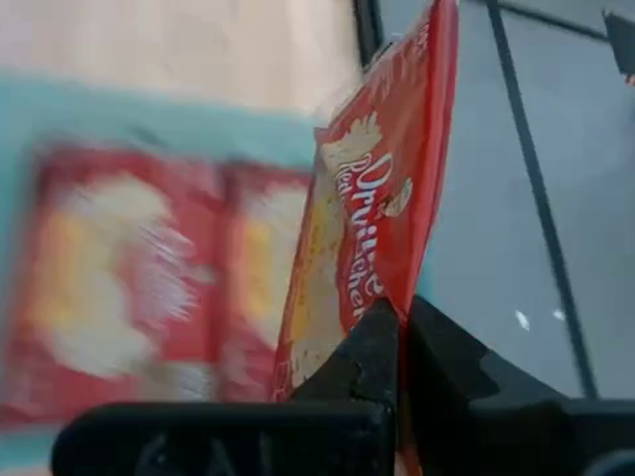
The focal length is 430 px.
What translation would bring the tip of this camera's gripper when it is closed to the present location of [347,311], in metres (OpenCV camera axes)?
(-0.011, 0.002, 0.012)

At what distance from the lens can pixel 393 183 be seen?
11.6 centimetres

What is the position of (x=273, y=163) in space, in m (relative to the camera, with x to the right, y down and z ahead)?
(-0.032, -0.056, 0.324)

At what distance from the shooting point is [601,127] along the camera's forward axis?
184.7cm

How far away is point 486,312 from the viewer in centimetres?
135.7

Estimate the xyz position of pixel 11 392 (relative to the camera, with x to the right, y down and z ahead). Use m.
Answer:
(-0.151, 0.077, 0.223)

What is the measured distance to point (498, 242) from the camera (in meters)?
1.46

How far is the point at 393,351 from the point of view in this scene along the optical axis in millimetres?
73

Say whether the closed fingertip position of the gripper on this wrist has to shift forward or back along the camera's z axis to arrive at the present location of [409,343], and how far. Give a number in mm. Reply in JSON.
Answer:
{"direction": "back", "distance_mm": 23}

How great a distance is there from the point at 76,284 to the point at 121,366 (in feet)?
0.18

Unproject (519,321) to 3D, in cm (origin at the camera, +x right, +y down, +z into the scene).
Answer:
(68.2, 28.4, 138.8)

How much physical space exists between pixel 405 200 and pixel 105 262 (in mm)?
209

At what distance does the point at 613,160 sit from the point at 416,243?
217.2 cm

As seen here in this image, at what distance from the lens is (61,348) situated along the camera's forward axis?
0.764 ft

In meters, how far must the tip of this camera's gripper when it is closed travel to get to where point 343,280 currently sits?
0.02

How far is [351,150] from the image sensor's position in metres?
0.14

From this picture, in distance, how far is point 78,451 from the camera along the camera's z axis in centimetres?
3.7

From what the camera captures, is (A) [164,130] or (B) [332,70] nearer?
(A) [164,130]

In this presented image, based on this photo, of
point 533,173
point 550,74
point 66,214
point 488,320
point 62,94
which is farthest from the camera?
point 550,74

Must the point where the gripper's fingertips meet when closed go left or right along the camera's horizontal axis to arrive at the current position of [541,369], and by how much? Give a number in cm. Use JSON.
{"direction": "right", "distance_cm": 73.2}

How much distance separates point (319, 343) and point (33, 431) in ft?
0.58

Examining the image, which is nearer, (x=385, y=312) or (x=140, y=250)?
(x=385, y=312)

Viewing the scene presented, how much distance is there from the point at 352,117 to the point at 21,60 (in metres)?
0.26

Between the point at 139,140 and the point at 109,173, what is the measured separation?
0.04m

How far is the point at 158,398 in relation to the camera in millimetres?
234

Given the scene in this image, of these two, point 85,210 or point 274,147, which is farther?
point 274,147

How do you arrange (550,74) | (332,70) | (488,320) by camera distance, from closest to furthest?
(332,70) → (488,320) → (550,74)
